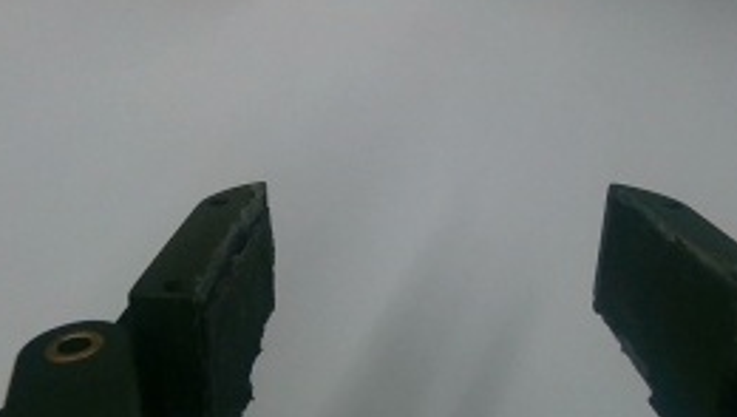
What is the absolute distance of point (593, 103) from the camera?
25.0 centimetres

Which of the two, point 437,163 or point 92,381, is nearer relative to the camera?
point 92,381

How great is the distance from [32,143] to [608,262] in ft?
0.72

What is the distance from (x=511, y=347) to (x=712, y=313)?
0.13 m

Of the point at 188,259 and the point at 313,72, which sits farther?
the point at 313,72

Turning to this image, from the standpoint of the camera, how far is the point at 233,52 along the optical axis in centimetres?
26.3

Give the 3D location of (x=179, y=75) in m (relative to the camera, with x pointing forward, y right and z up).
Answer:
(0.256, -0.078, 0.056)

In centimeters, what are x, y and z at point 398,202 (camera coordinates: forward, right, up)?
(22.5, 1.1, 0.2)

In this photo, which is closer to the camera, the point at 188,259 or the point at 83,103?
the point at 188,259

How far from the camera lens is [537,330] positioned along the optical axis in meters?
0.20

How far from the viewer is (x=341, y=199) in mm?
225

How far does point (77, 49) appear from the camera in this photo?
26.3 cm

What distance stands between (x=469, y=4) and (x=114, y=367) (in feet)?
0.83

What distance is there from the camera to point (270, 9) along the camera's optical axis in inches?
10.89

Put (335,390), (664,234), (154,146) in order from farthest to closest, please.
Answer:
(154,146)
(335,390)
(664,234)

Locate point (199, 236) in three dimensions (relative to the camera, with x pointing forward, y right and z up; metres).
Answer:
(0.082, -0.022, -0.004)

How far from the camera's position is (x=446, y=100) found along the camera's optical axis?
25.0 cm

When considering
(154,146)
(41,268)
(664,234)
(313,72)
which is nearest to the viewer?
(664,234)

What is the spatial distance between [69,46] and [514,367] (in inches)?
8.78

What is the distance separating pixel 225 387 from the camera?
0.08 metres

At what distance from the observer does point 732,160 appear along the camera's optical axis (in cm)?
23.6

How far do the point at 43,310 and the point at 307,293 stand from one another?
85mm

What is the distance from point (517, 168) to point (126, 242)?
144mm
